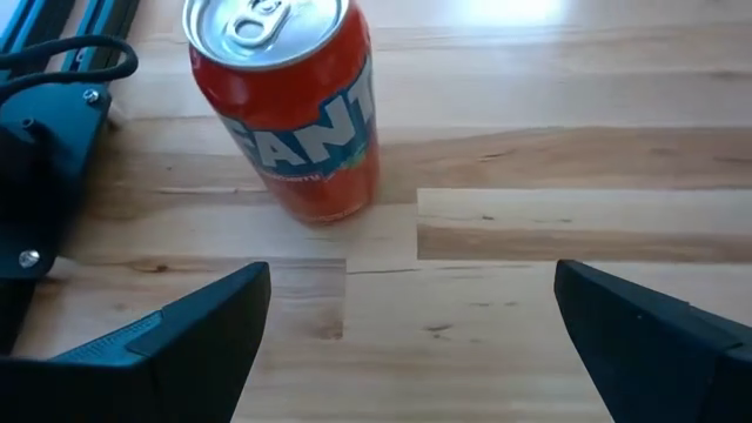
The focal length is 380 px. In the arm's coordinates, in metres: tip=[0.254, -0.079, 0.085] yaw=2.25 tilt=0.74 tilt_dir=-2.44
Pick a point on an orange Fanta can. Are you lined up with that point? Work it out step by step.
Orange Fanta can: pixel (288, 106)
Spot straight below the gripper: (403, 323)
Error right in the image ~ -0.040 m
Error up in the image ~ 0.058 m
Image right, in the arm's axes = (cos(yaw), sin(yaw)) = (cos(2.25), sin(2.25)) = (-0.628, 0.778)
Image up, in the arm's axes = (-sin(yaw), cos(yaw)) = (-0.778, -0.628)
Move = error right * image right + error up * image up = -0.040 * (-0.628, 0.778) + 0.058 * (-0.778, -0.628) = (-0.020, -0.068) m
New position = tip + move = (0.254, -0.079) + (-0.020, -0.068) = (0.234, -0.147) m
Distance to move = sqrt((-0.020)**2 + (-0.068)**2) = 0.071 m
Lined up (within 0.02 m)? 0.071 >= 0.02, so no
